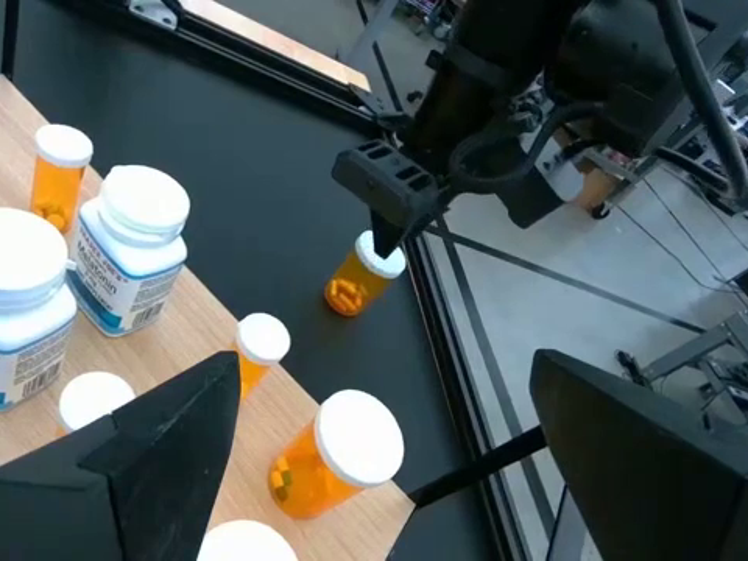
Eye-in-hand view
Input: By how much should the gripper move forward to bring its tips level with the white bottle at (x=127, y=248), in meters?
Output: 0.128
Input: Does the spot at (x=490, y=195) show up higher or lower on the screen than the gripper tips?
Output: higher
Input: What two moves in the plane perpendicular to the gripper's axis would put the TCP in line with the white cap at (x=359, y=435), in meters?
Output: left: 0.001, down: 0.091
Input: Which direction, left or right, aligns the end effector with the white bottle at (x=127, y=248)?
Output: left
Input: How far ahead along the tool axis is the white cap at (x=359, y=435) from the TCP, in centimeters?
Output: 9.6
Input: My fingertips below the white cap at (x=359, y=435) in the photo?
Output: no
